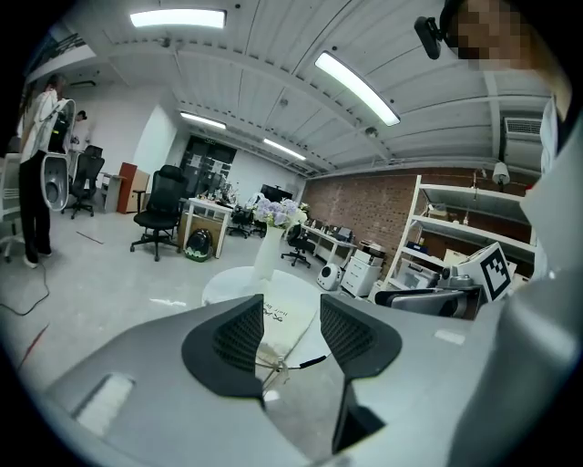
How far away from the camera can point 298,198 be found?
5.049 m

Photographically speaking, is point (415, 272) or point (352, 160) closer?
point (415, 272)

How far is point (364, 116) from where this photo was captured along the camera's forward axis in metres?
1.713

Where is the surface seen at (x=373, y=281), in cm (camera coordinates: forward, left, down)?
(201.7, -130.0, 84.8)

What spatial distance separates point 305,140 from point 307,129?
44.1cm

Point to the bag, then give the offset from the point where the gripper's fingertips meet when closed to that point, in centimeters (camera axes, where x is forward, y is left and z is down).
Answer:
(284, 319), offset (24.7, 3.6, 20.6)

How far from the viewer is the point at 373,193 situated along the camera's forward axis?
8.798 feet

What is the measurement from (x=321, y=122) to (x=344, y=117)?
27.38 inches

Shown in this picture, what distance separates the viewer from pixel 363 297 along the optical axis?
199.8 centimetres

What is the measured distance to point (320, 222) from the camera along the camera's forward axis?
403.2cm

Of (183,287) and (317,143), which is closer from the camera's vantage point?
(183,287)

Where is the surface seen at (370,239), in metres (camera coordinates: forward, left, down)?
(2.508, -1.498, 0.183)

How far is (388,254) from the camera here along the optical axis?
2123 millimetres

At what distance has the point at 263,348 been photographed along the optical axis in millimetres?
229

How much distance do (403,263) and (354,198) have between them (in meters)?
2.111

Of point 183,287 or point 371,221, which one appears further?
point 371,221

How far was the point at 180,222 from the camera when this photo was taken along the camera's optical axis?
158.6 cm

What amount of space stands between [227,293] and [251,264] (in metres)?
1.806
